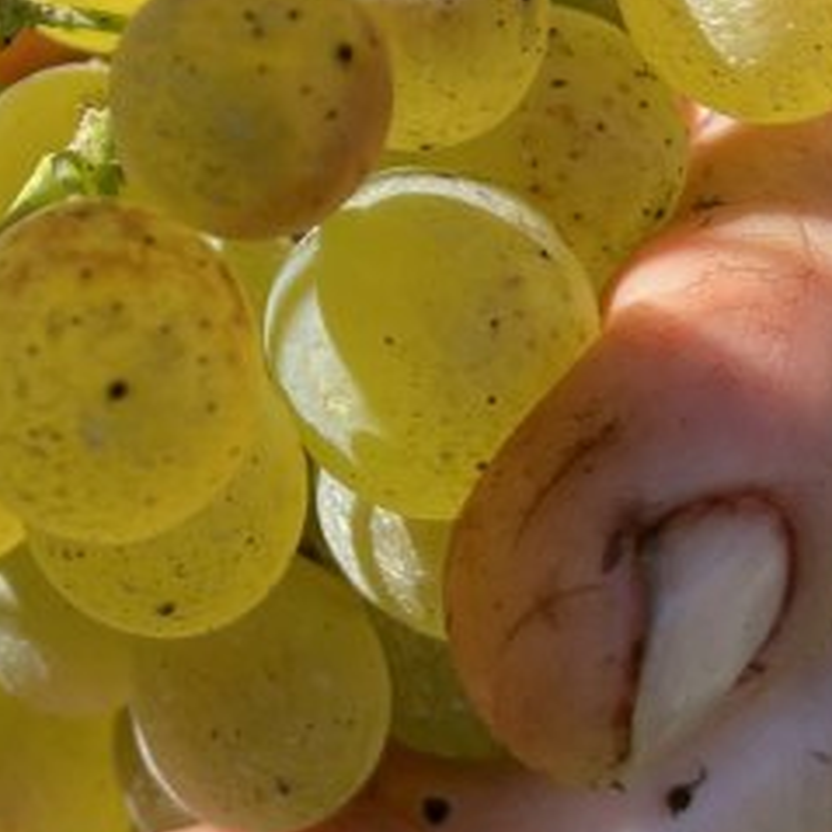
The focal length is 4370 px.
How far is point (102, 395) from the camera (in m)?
0.224
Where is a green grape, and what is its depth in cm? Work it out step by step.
Location: (102, 370)
Opposite edges: (67, 200), (137, 534)
Size in the image = sqrt((137 - 67)^2 + (534 - 200)^2) = 341 px
Physical size ≈ 1.8 cm
Depth = focal length * physical size / size in the image = 4370 * 1.8 / 341 = 23.1 cm
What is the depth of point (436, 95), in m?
0.238
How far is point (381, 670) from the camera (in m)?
0.247
